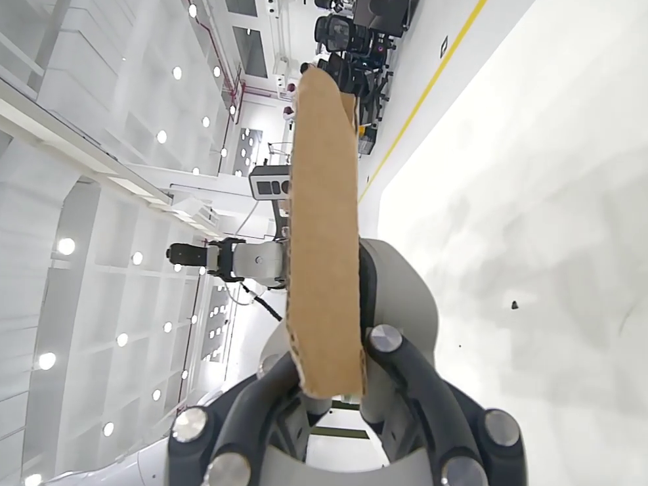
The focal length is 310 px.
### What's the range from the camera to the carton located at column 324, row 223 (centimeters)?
8

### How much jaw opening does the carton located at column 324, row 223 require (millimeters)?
19

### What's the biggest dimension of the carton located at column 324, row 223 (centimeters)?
9

